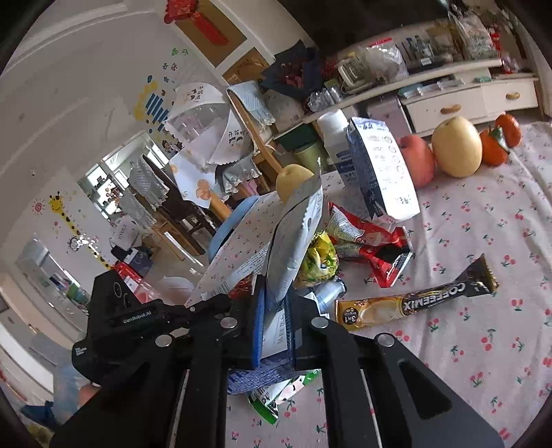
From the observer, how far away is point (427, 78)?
28.52 inches

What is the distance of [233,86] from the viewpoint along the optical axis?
1.12 metres

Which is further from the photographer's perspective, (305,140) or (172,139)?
(172,139)

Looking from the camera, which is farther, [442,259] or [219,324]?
[442,259]

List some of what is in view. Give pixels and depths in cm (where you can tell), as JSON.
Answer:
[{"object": "pear", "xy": [455, 148]}, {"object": "green wrapper", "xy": [273, 400], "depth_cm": 13.5}, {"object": "coffee stick", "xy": [414, 303], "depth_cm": 13.8}, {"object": "blue carton", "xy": [262, 375]}]

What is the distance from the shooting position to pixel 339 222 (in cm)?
22.7

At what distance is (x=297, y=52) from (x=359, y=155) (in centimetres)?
140.0

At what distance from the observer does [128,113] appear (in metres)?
2.67

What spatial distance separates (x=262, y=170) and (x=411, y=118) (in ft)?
3.51

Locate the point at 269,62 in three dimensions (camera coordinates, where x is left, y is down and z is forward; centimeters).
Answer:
(6.2, -124.8, 124.0)

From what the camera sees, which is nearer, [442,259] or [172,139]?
[442,259]

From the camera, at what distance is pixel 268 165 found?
148.6 centimetres

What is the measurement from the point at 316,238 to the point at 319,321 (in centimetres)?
12.9

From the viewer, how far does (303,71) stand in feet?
3.38

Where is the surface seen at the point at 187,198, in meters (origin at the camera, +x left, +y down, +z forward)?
(0.593, -0.196, 1.304)

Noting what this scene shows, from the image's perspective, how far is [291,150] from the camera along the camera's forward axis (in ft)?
5.04

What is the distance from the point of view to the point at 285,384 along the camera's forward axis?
14.3 centimetres

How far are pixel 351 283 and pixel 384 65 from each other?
1.21 meters
